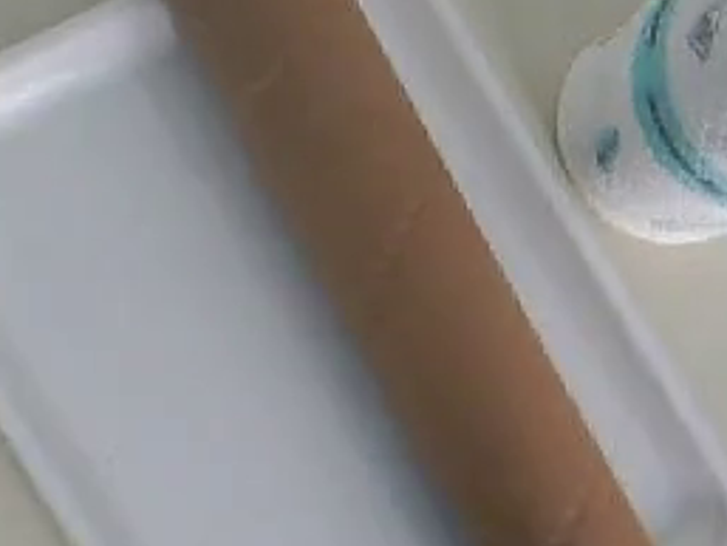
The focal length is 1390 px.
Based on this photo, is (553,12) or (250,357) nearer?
(250,357)

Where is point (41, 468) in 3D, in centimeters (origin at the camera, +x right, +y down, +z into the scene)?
(-9.4, 5.7, 40.5)

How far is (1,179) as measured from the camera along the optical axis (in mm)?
419

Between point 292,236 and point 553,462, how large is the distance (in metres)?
0.110

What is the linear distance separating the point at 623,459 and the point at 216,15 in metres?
0.195

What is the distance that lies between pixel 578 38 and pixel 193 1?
14.7 cm

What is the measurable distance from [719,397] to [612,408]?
0.043m

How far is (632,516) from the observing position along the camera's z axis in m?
0.406

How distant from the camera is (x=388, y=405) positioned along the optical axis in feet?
1.424

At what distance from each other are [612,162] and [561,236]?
0.036 meters

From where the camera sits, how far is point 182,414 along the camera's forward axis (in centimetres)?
42.0

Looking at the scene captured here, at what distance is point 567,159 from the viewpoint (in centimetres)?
46.5

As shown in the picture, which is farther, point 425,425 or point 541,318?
point 541,318

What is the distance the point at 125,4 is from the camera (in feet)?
1.413

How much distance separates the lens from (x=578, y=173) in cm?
46.2

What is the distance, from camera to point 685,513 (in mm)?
460

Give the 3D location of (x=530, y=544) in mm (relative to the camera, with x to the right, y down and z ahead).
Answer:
(48, 78, 394)

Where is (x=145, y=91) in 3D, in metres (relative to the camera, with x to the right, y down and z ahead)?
(-0.067, -0.056, 0.435)

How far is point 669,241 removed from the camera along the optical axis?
0.481m

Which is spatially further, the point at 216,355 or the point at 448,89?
the point at 448,89

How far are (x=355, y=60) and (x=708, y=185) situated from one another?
0.108 metres
